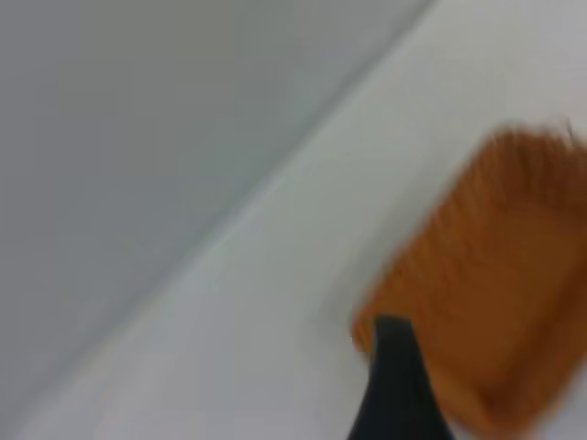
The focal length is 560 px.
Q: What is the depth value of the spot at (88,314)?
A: approx. 62.4cm
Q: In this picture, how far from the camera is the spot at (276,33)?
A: approx. 60.2cm
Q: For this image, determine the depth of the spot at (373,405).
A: approx. 9.0cm
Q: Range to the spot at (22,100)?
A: approx. 44.6cm
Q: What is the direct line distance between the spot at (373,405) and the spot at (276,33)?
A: approx. 56.4cm
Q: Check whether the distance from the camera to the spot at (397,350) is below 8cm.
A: no
